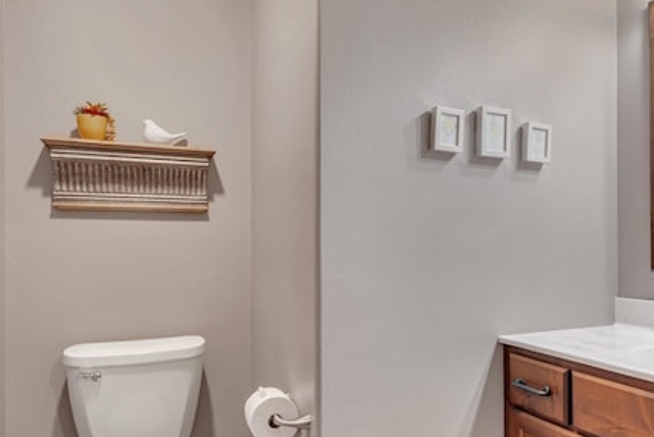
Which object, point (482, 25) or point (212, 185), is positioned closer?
point (482, 25)

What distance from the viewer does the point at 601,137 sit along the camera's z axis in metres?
1.60

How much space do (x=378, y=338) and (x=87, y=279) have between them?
1.27 meters

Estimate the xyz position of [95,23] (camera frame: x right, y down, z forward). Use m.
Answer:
(-0.92, -0.77, 1.93)

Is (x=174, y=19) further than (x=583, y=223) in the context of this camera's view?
Yes

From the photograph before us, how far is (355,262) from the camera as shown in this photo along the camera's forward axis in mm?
1221

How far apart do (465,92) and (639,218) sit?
0.79 metres

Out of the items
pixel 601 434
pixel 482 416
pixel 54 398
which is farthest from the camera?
pixel 54 398

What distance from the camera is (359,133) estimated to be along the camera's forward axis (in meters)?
1.25

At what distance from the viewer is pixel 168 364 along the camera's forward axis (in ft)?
5.71

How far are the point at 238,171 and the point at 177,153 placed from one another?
279 millimetres

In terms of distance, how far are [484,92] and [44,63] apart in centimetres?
164

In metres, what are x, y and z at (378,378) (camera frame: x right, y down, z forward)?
(0.14, 0.44, 1.22)

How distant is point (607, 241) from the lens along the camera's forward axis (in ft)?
5.20

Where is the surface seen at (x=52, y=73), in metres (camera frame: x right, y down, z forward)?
(-1.06, -0.56, 1.87)

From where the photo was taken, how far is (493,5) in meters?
1.44

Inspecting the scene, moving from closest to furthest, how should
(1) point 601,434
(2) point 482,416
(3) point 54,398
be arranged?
(1) point 601,434 → (2) point 482,416 → (3) point 54,398

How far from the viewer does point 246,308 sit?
6.77 feet

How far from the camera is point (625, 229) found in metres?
1.59

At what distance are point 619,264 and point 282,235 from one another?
1.21m

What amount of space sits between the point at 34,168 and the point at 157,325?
768mm

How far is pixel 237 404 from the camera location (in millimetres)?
2011
